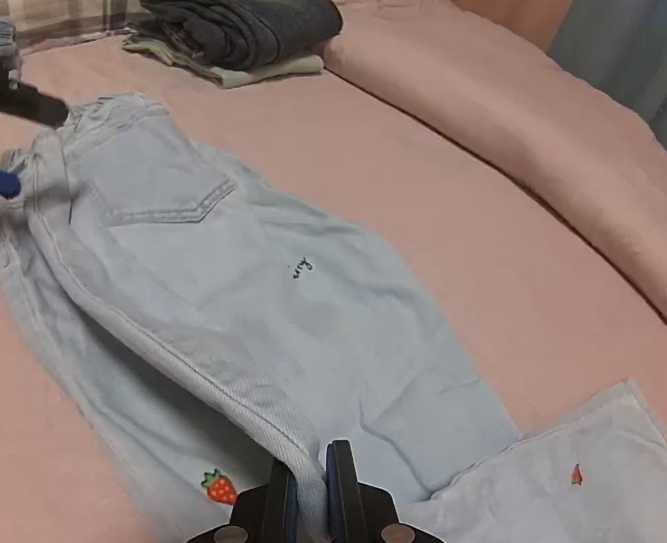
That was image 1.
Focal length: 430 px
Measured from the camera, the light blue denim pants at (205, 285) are 0.202m away.
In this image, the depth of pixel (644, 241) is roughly 0.381m.
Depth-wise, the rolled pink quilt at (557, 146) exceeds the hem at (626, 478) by 0.230m.
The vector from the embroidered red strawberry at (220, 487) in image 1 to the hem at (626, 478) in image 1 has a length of 0.242m.
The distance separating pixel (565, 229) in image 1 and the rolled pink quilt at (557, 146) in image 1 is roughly 0.095m.
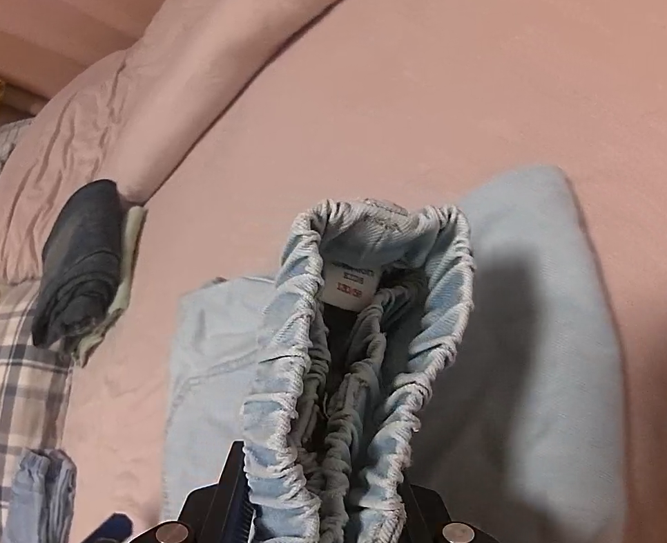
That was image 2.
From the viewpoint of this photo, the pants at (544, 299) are 0.122m away.
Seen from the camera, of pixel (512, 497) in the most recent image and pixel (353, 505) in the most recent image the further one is pixel (512, 497) in the most recent image.
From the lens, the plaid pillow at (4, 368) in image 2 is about 0.583m away.
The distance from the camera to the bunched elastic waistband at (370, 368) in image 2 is 0.097m.
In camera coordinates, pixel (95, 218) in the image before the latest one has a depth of 0.211m.
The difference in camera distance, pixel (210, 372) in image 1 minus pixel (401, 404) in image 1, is -0.067m.
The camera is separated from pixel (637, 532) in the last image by 0.074m.
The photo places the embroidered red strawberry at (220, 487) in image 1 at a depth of 0.143m.
